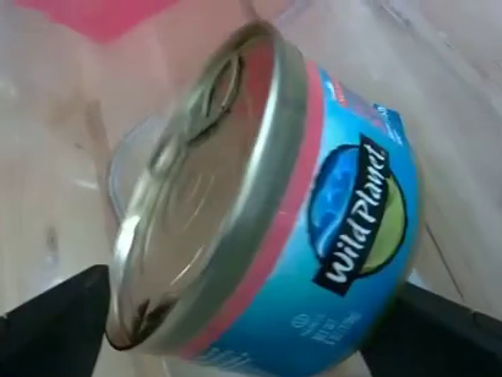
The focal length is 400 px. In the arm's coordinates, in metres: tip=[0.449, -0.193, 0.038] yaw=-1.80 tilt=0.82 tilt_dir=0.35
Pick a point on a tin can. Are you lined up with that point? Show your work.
Tin can: at (268, 231)
Where the gripper would land if it went straight down: (235, 284)
Offset right in the picture: about 0.024 m
Offset up in the picture: about 0.003 m
Picture right, in the arm's axes = (cos(yaw), sin(yaw)) = (cos(-1.80), sin(-1.80)) = (-0.227, -0.974)
Picture up, in the arm's axes = (-sin(yaw), cos(yaw)) = (0.974, -0.227)
Move = offset right * picture right + offset up * picture up = 0.024 * (-0.227, -0.974) + 0.003 * (0.974, -0.227) = (-0.003, -0.024) m
Target = tip + move = (0.449, -0.193) + (-0.003, -0.024) = (0.446, -0.217) m
Length of the move = sqrt((-0.003)^2 + (-0.024)^2) = 0.024 m
Lined up (within 0.02 m)? 0.024 >= 0.02, so no
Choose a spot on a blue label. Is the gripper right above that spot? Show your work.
Blue label: at (306, 320)
Where the gripper would land if it went straight down: (235, 284)
Offset right in the picture: about 0.025 m
Offset up in the picture: about -0.012 m
Picture right, in the arm's axes = (cos(yaw), sin(yaw)) = (cos(-1.80), sin(-1.80)) = (-0.227, -0.974)
Picture up, in the arm's axes = (-sin(yaw), cos(yaw)) = (0.974, -0.227)
Move = offset right * picture right + offset up * picture up = 0.025 * (-0.227, -0.974) + (-0.012) * (0.974, -0.227) = (-0.017, -0.022) m
Target = tip + move = (0.449, -0.193) + (-0.017, -0.022) = (0.432, -0.215) m
Length of the move = sqrt((-0.017)^2 + (-0.022)^2) = 0.028 m
Lined up (within 0.02 m)? 0.028 >= 0.02, so no
